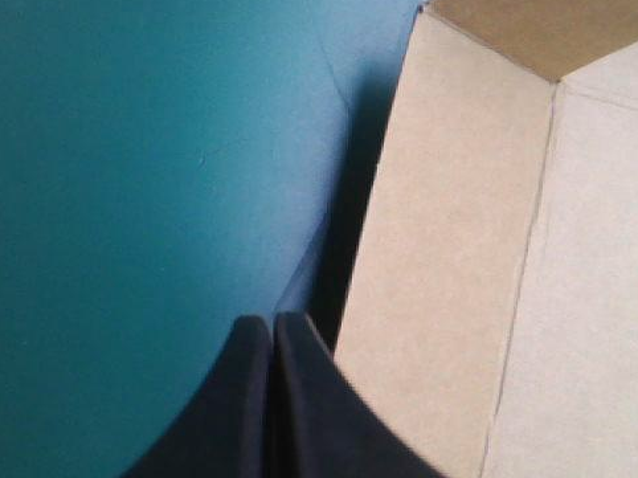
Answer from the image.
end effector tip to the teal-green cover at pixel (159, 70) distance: 20 centimetres.
